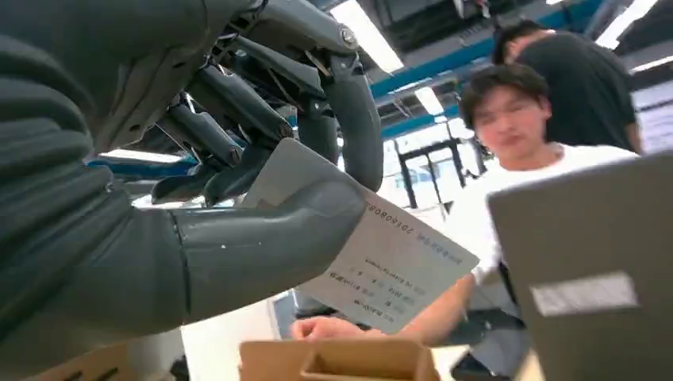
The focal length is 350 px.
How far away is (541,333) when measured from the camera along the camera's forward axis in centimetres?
29.5

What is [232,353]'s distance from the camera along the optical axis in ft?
1.770

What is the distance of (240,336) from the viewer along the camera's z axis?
560 mm

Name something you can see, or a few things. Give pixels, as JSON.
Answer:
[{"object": "white card", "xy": [382, 263]}]
